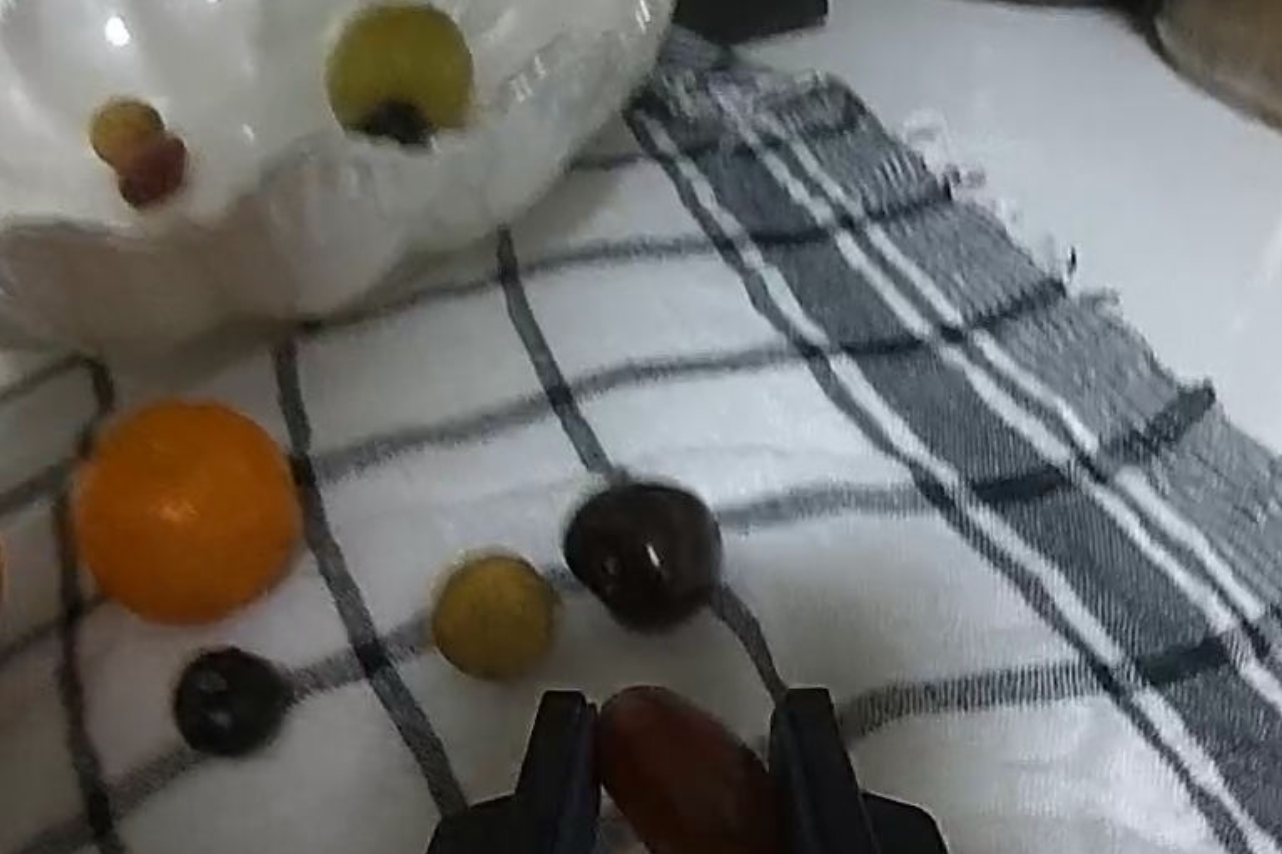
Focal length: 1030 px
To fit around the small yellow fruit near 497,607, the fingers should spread 2 cm.
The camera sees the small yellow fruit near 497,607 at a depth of 18 cm.
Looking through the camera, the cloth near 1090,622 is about 19 cm away.
